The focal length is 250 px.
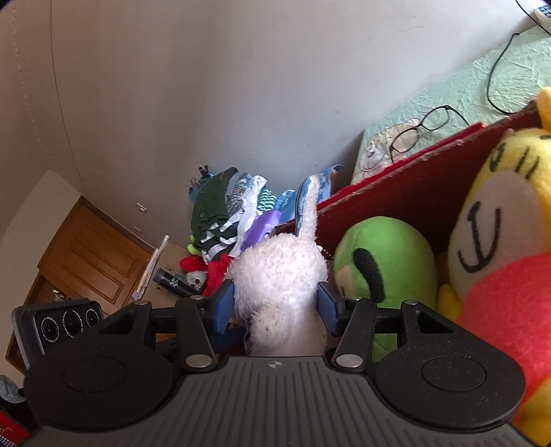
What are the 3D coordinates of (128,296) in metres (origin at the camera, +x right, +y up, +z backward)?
(-1.447, -0.719, -2.149)

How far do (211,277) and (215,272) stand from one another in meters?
0.02

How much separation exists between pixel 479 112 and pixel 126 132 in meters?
1.24

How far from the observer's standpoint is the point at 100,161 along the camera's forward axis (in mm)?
1300

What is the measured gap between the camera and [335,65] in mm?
500

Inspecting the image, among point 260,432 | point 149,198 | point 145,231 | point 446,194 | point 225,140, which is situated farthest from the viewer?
point 145,231

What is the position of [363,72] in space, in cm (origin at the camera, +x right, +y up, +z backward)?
(19.6, 34.4, -48.7)

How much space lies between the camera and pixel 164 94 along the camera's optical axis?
733mm

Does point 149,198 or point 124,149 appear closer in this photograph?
point 124,149

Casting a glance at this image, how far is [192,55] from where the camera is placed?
1.907ft

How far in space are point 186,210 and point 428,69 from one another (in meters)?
1.30

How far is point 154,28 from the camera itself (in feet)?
1.70

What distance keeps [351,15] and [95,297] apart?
108.14 inches

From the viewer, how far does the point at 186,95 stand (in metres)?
0.72

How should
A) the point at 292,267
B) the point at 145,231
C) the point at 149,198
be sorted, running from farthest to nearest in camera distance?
the point at 145,231
the point at 149,198
the point at 292,267

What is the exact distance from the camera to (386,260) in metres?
0.16

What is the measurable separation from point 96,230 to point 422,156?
277.7 cm

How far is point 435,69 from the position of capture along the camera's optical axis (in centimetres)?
40.2

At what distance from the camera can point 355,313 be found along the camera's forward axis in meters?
0.08

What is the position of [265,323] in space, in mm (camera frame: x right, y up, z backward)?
(-5, -49, -120)

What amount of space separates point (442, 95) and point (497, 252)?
46.6 centimetres

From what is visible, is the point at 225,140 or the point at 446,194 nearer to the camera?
the point at 446,194
